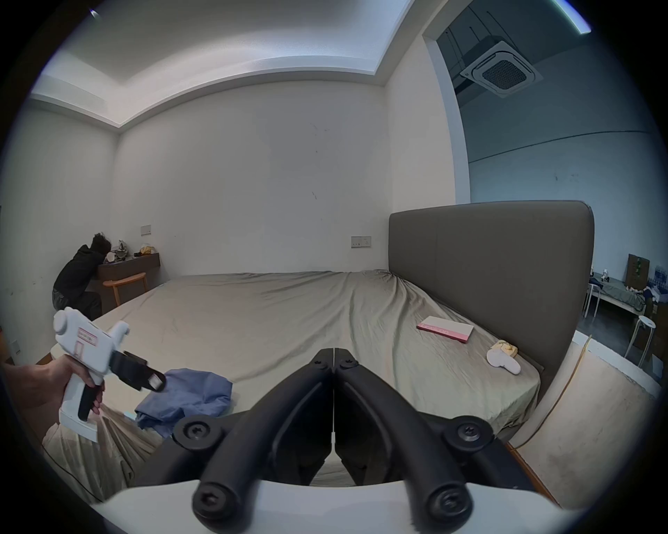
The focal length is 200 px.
- Estimate the camera's range to the point at (x=215, y=119). (Unit: centimetres) Round it.
- 129 cm
- Check if the point at (x=492, y=289) is closer to camera than the point at (x=243, y=390).
- No
- How far from the camera would you say the point at (x=397, y=314) is? (Unit: centimetres) Round it.
- 85 cm
- Please determine how far apart the point at (x=492, y=289) and the point at (x=243, y=390) are. (Unit: centimetres) Round it.
- 88 cm
